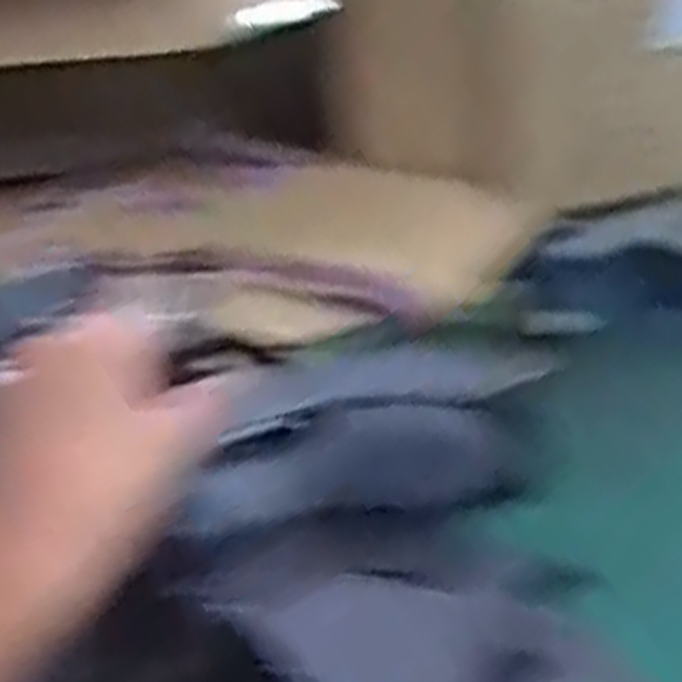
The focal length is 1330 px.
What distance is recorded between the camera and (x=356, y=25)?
4.390ft

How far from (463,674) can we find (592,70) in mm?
814

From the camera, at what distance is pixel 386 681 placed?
53.5 centimetres

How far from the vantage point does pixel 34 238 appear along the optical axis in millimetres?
1301

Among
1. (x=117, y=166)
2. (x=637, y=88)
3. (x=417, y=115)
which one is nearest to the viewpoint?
(x=637, y=88)

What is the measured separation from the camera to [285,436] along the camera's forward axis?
0.659 metres

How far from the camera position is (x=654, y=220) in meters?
1.248

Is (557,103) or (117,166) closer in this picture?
(557,103)

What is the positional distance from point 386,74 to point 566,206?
0.752 ft

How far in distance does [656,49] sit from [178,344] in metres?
0.820

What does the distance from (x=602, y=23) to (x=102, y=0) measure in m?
0.474

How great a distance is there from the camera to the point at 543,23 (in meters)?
1.239

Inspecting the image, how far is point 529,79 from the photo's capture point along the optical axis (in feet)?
4.221

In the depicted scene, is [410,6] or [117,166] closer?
[410,6]

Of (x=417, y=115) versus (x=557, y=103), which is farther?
(x=417, y=115)

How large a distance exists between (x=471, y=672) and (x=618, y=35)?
0.812m

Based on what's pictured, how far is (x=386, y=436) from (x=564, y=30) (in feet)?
2.062

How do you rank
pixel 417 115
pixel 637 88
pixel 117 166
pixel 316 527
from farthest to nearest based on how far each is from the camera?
1. pixel 117 166
2. pixel 417 115
3. pixel 637 88
4. pixel 316 527

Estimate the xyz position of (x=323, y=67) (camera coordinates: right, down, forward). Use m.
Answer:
(-0.018, -0.285, 1.403)

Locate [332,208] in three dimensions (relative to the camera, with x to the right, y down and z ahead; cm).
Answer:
(-0.9, -12.7, 128.7)

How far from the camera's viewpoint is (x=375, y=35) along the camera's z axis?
1328mm

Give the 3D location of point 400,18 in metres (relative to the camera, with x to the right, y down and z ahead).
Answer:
(0.057, -0.311, 1.301)

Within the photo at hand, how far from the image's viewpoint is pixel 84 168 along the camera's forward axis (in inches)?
62.44
